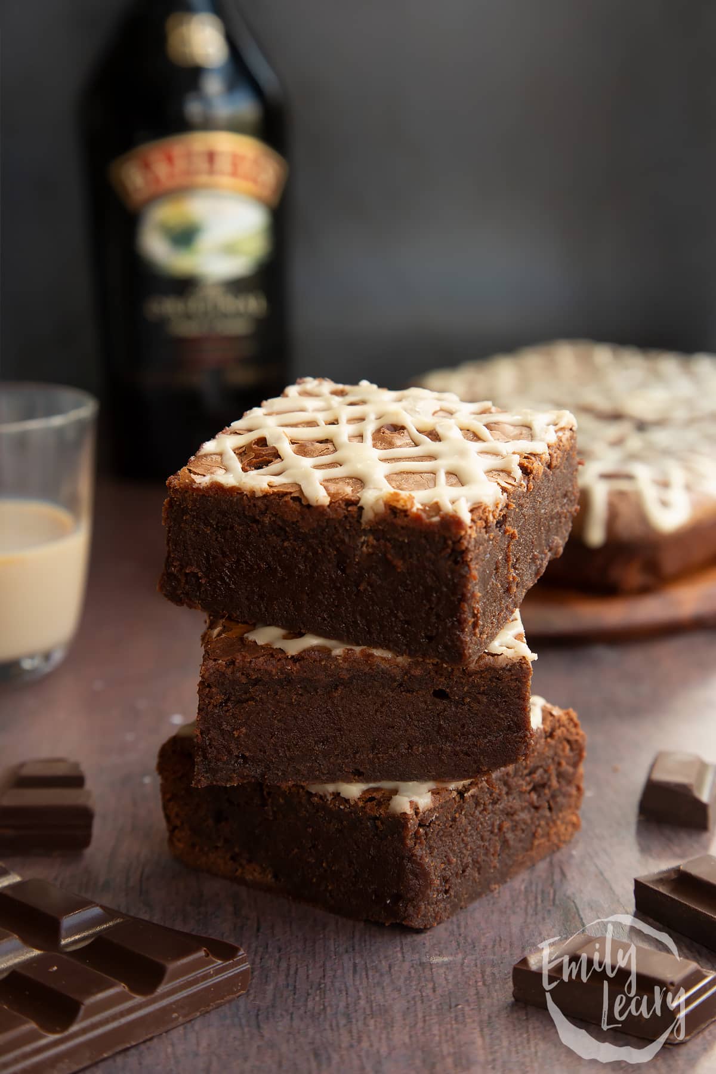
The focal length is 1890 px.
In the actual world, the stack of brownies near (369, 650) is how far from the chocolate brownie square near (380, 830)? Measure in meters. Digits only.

0.033

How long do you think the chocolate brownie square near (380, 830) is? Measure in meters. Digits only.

0.073

